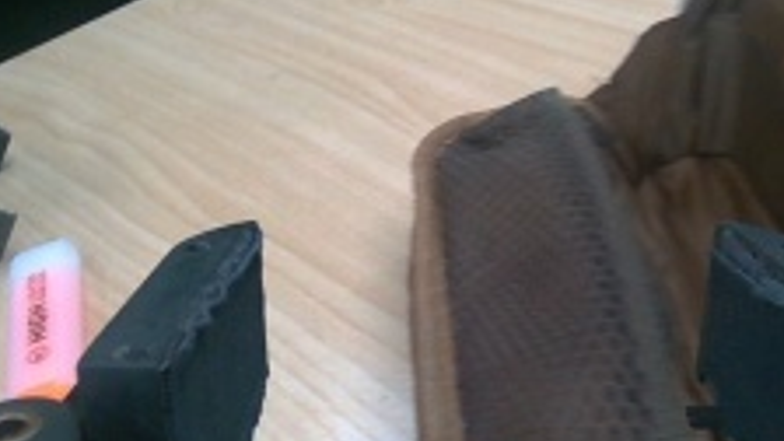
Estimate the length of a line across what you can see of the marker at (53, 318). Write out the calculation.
Real size ≈ 2.4 cm
Endpoints: (12, 318), (78, 318)
Apparent size = 78 − 12 = 66 px
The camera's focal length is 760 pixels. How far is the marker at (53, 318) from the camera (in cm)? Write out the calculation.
Distance from the camera = focal length × real size / apparent size = 760 × 2.4 / 66 = 27.6 cm
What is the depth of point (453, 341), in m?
0.18
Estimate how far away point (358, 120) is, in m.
0.35
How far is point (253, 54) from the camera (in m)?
0.42
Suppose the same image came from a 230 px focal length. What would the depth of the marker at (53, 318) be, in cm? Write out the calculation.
Distance from the camera = focal length × real size / apparent size = 230 × 2.4 / 66 = 8.4 cm
